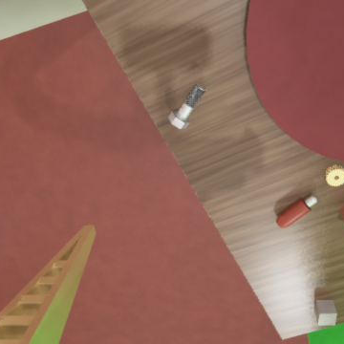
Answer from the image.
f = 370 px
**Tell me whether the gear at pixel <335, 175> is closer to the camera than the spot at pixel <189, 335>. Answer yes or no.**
Yes.

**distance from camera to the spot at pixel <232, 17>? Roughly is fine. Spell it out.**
Three hundred thirty-six millimetres.

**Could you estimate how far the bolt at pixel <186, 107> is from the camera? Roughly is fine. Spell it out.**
Three hundred seventy millimetres.

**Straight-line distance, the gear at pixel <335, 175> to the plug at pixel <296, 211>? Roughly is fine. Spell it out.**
Sixty millimetres.

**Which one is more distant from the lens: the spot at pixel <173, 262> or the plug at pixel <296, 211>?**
The spot at pixel <173, 262>.

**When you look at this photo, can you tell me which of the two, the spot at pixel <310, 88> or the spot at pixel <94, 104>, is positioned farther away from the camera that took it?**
The spot at pixel <94, 104>.

